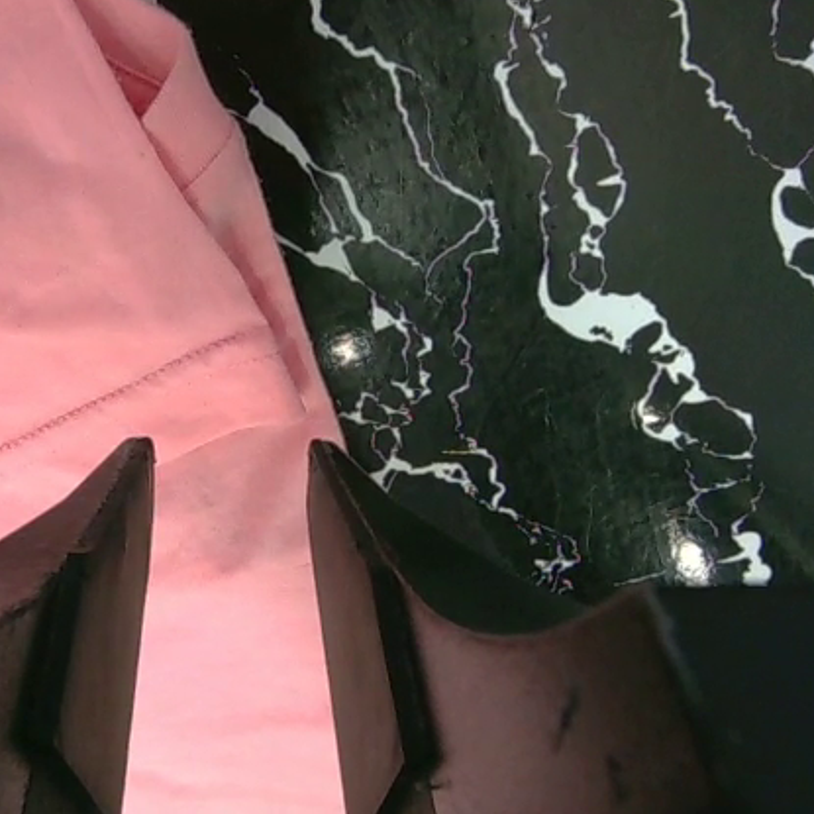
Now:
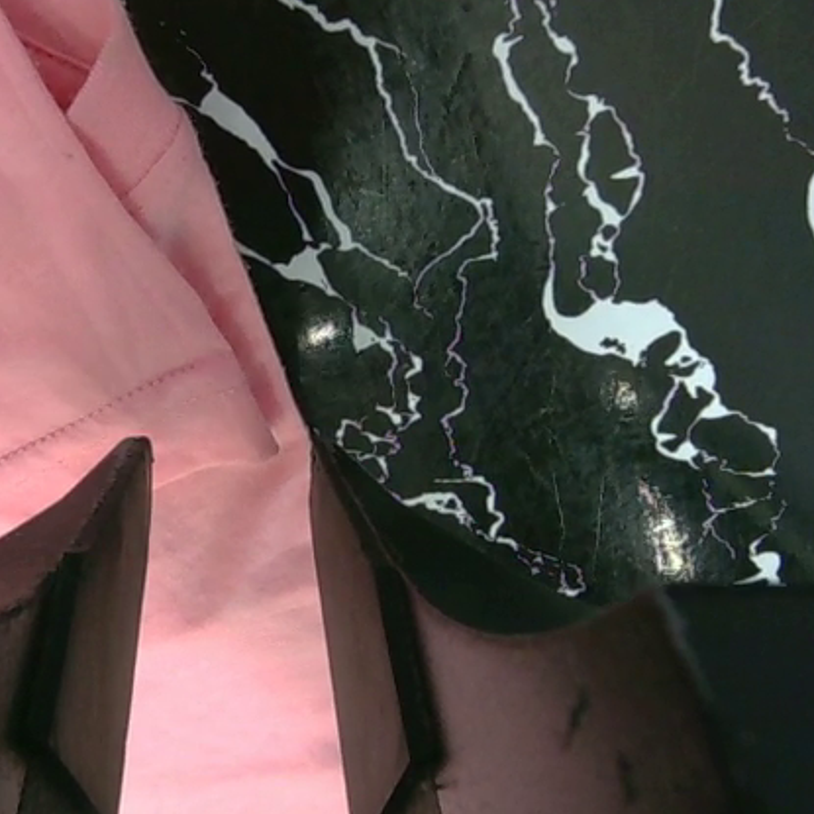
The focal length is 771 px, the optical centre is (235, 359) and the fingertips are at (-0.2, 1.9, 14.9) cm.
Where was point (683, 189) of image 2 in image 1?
[660, 195]
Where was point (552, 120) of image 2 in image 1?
[545, 134]
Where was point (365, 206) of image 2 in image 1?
[384, 204]
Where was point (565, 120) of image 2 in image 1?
[556, 134]
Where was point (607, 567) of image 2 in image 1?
[600, 540]
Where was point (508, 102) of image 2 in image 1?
[507, 118]
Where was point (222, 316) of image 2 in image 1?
[261, 295]
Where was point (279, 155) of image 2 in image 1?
[312, 159]
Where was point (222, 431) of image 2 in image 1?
[257, 395]
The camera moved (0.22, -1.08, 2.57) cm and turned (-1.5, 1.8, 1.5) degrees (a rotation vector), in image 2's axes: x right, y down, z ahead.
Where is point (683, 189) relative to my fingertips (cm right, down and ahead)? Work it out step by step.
Match in image 1: (660, 195)
Lens distortion: small
With the camera's turn undone = (660, 195) rotated by (1.5, -1.8, -1.5) degrees = (627, 166)
Parallax in x = 627 - 683 = -56 px
Pixels from centre = 627 - 235 = 392 px
Depth = (focal length · move right - pixels from centre · move ahead) / parallax = (771 · 0.22 - 392 · 2.57) / (-56) = (169.62 - 1007.44) / (-56) = -837.82 / (-56) = 15.0 cm
Right of the camera = (x - centre x) · depth / focal length = (683 - 235) · 15.0 / 771 = 8.7 cm
Down from the camera = (y - centre y) · depth / focal length = (189 - 359) · 15.0 / 771 = -3.3 cm
Offset = (right, down, depth) - fingertips = (8.7, -3.3, 15.0) - (-0.2, 1.9, 14.9) = (8.9, -5.2, 0.1) cm
If I closed now, would that point be between the fingertips? no
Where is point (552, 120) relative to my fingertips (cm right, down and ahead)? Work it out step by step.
Match in image 1: (545, 134)
Lens distortion: small
With the camera's turn undone = (545, 134) rotated by (1.5, -1.8, -1.5) degrees = (513, 107)
Parallax in x = 513 - 552 = -39 px
Pixels from centre = 513 - 235 = 278 px
Depth = (focal length · move right - pixels from centre · move ahead) / parallax = (771 · 0.22 - 278 · 2.57) / (-39) = (169.62 - 714.46) / (-39) = -544.84 / (-39) = 14.0 cm
Right of the camera = (x - centre x) · depth / focal length = (552 - 235) · 14.0 / 771 = 5.8 cm
Down from the camera = (y - centre y) · depth / focal length = (120 - 359) · 14.0 / 771 = -4.3 cm
Offset = (right, down, depth) - fingertips = (5.8, -4.3, 14.0) - (-0.2, 1.9, 14.9) = (6.0, -6.2, -0.9) cm
If I closed now, would that point be between the fingertips? no
